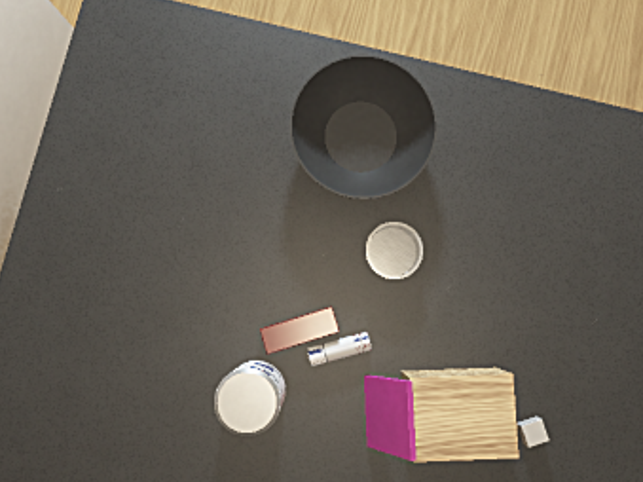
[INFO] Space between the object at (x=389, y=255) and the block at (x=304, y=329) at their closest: 62 mm
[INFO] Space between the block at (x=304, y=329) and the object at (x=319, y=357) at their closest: 7 mm
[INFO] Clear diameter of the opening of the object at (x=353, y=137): 160 mm
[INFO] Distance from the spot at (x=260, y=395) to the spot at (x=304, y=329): 121 mm
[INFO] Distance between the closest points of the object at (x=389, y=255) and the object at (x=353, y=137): 32 mm
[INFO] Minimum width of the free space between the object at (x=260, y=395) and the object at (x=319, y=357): 35 mm
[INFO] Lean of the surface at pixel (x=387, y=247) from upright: 90°
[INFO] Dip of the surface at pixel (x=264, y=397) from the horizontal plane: 1°
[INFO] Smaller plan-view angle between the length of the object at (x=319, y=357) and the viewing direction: 75°
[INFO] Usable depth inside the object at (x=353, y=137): 60 mm
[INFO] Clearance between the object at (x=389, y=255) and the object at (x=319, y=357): 64 mm
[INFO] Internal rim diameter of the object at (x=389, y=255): 58 mm
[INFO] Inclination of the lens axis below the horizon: 85°
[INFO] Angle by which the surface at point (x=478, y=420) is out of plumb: 90°
